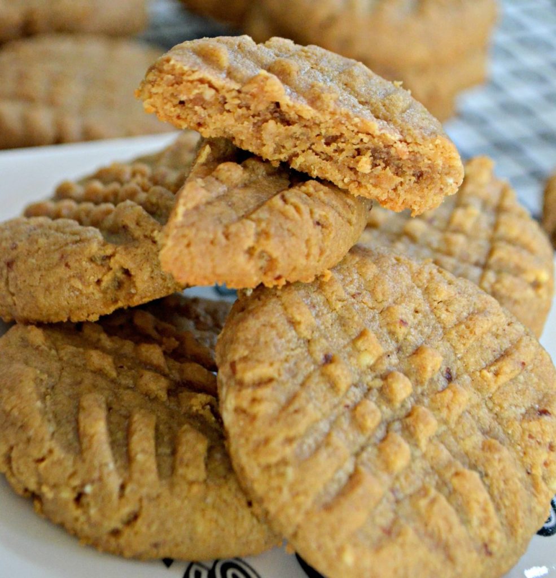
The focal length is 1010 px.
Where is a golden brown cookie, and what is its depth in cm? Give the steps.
Pixel: (309, 117)
Opposite edges: (156, 64), (461, 172)
Apparent size = √((461 − 156)² + (172 − 64)²) = 324 px
True size ≈ 5.7 cm
Depth = focal length × true size / apparent size = 1010 × 5.7 / 324 = 17.8 cm
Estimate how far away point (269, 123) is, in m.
0.175
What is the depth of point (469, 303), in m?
0.194
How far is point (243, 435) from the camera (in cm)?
16.5
